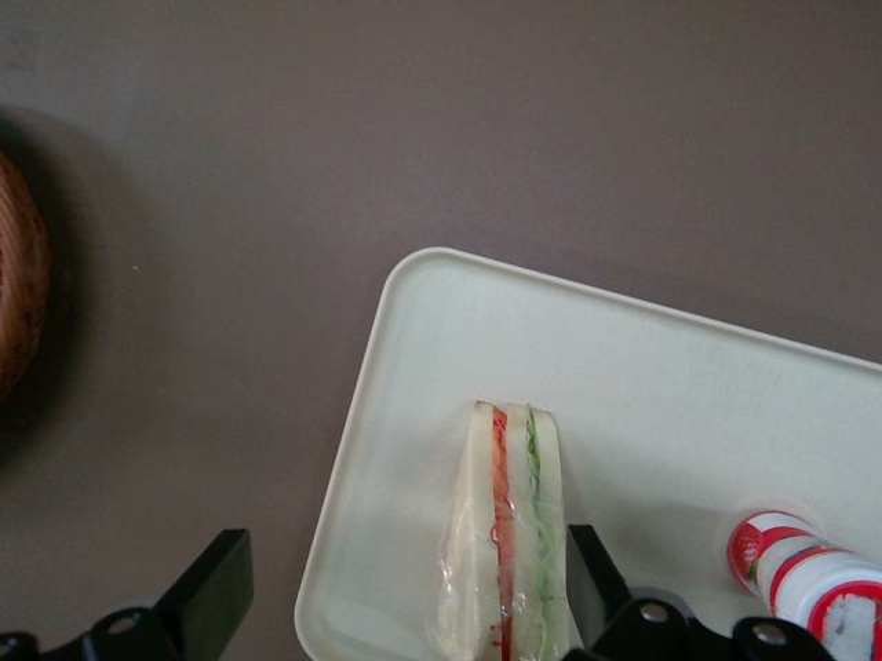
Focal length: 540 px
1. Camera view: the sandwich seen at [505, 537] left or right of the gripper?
right
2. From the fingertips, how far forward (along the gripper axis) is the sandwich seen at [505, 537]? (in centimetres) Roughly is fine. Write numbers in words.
seven centimetres
